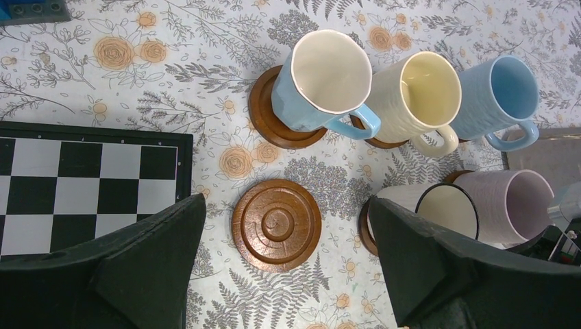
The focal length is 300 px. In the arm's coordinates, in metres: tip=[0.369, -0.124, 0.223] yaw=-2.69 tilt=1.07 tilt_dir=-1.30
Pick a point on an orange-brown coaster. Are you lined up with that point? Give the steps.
Orange-brown coaster: pixel (277, 224)
Where the gripper would land, going straight down: (234, 211)
Offset right in the picture ~ 0.051 m
Offset up in the picture ~ -0.015 m
Picture right, in the arm's axes = (cos(yaw), sin(yaw)) = (cos(-2.69), sin(-2.69)) = (-0.900, -0.436)
Picture up, in the arm's axes = (-sin(yaw), cos(yaw)) = (0.436, -0.900)
Move = offset right * picture right + offset up * picture up = 0.051 * (-0.900, -0.436) + (-0.015) * (0.436, -0.900) = (-0.052, -0.009) m
New position = tip + move = (0.369, -0.124) + (-0.052, -0.009) = (0.317, -0.133) m
Distance to move = sqrt((-0.052)**2 + (-0.009)**2) = 0.053 m
Lined up (within 0.02 m)? 0.053 >= 0.02, so no
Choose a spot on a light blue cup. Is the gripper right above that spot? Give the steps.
Light blue cup: pixel (507, 81)
Where the gripper would land, going straight down: (234, 211)
Offset right in the picture ~ 0.365 m
Offset up in the picture ~ 0.181 m
Picture right, in the arm's axes = (cos(yaw), sin(yaw)) = (cos(-2.69), sin(-2.69)) = (-0.900, -0.436)
Picture up, in the arm's axes = (-sin(yaw), cos(yaw)) = (0.436, -0.900)
Move = offset right * picture right + offset up * picture up = 0.365 * (-0.900, -0.436) + 0.181 * (0.436, -0.900) = (-0.250, -0.322) m
New position = tip + move = (0.369, -0.124) + (-0.250, -0.322) = (0.119, -0.446) m
Distance to move = sqrt((-0.250)**2 + (-0.322)**2) = 0.408 m
Lined up (within 0.02 m)? 0.408 >= 0.02, so no
